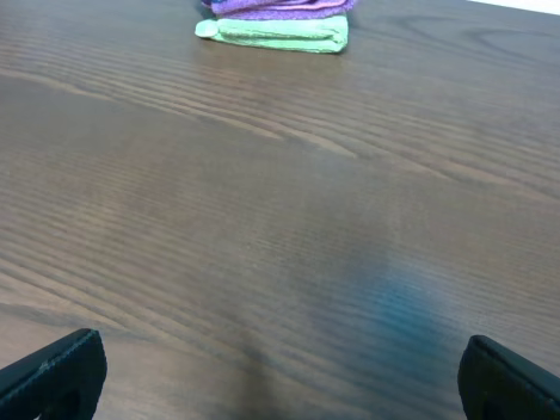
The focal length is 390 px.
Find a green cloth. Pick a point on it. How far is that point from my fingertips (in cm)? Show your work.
Where the fingertips would meet: at (276, 352), depth ≈ 9.5 cm
Green cloth: at (318, 36), depth ≈ 39.2 cm
Ahead = object depth - fingertip depth = 39.2 - 9.5 = 29.7 cm
Right of the fingertips ≈ 3.9 cm
Down from the fingertips ≈ -21.5 cm
Straight-line distance = sqrt(ahead^2 + right^2 + down^2) = sqrt(29.7^2 + 3.9^2 + (-21.5)^2) = 36.9 cm
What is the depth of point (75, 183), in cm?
28.0
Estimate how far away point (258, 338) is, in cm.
21.3
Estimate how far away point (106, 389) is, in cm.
19.4
